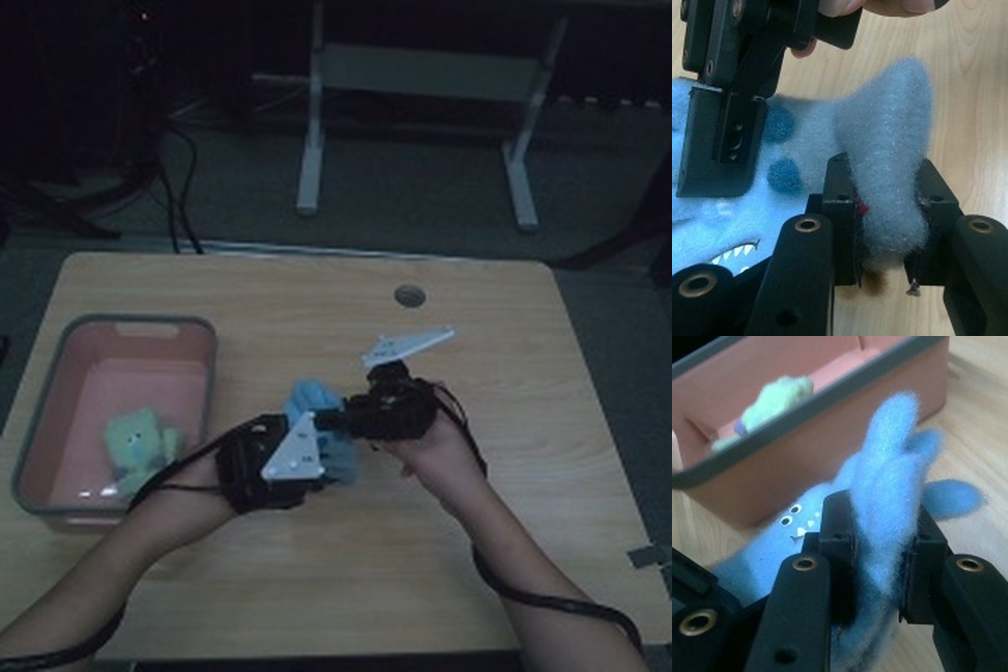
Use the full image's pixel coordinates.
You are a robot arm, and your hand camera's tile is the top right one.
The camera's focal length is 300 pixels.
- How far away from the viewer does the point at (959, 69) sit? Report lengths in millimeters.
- I'd say 251 mm.
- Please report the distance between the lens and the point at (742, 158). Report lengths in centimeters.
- 11.1 cm from the camera.
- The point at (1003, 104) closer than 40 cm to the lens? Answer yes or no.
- yes
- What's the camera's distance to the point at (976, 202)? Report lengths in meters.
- About 0.200 m from the camera.
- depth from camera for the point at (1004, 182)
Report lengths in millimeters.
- It's 200 mm away.
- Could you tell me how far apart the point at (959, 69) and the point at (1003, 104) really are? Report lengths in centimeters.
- They're about 4.8 cm apart.
